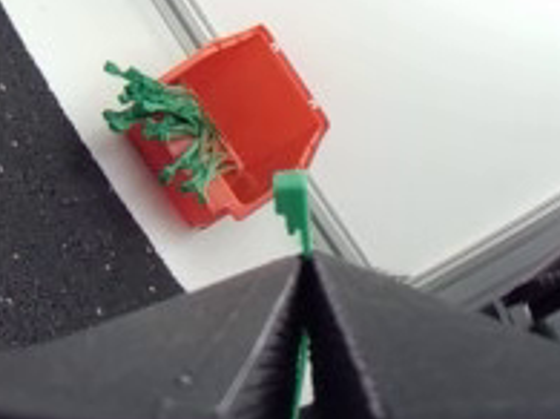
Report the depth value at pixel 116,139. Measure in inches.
22.9 in
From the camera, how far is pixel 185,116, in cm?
51.9 cm
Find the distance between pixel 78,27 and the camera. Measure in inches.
24.3 in
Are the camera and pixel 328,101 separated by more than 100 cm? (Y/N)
N
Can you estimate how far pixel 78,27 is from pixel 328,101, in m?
0.364 m
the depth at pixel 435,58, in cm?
80.9 cm
